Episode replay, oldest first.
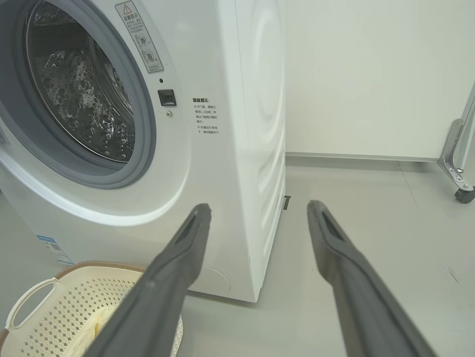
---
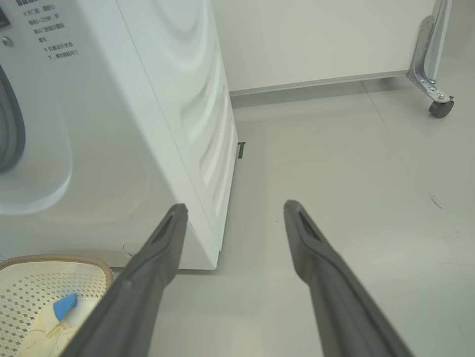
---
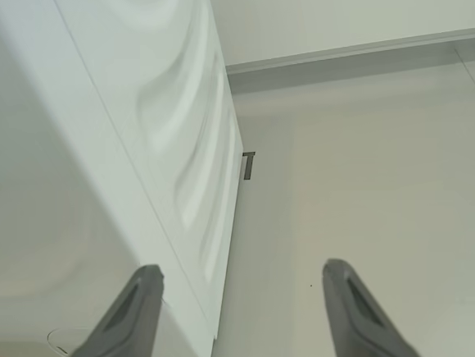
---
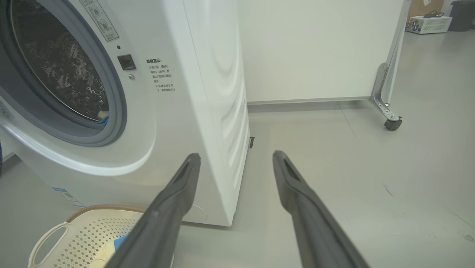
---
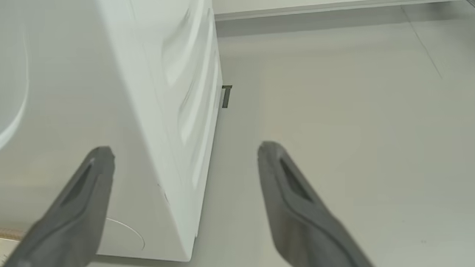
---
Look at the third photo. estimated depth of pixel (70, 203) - 272 millimetres
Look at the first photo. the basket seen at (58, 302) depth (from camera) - 533 millimetres
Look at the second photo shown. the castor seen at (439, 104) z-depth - 705 millimetres
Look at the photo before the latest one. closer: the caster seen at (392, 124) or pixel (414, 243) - pixel (414, 243)
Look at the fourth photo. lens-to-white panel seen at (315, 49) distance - 797 millimetres
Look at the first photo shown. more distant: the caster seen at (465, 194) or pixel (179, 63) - the caster seen at (465, 194)
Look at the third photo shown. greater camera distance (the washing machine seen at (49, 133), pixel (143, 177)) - pixel (143, 177)
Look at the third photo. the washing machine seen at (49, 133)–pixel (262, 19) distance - 680 millimetres
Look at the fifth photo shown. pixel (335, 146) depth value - 692 millimetres
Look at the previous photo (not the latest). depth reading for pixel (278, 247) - 476 millimetres
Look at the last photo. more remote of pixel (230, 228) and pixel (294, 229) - pixel (230, 228)
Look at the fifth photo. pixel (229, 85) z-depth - 851 millimetres
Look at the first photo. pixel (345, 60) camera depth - 792 millimetres
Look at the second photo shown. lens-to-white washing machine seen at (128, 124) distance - 242 millimetres
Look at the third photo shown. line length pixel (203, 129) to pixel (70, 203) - 251 millimetres
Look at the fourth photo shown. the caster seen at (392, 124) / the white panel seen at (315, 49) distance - 453 millimetres
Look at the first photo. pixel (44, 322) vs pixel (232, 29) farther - pixel (44, 322)
